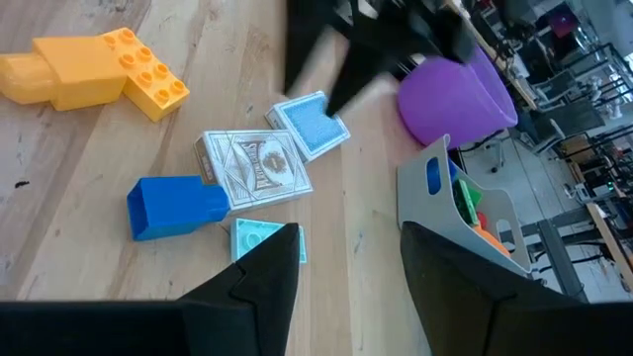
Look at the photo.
**Question:** If you were moving the blue brick at (174, 204) instead, would you move it right or left, as the camera sees it, to put it dead centre?
**Answer:** right

**Question:** Relative to the gripper in the camera image, which side does the blue brick at (174, 204) leave unoccupied, left or right?
**Answer:** right

**Question:** Suppose the yellow brick at (154, 89) were carried across to the other side of the gripper. Would the gripper then be to the left of it, as the camera sees it?
**Answer:** yes

**Question:** Which has less clearance from the photo's top edge, the yellow brick at (154, 89) or the blue brick at (174, 204)?
**Answer:** the yellow brick

**Question:** Which side of the image, left or right, is farther from the yellow brick at (154, 89)?
**Answer:** right

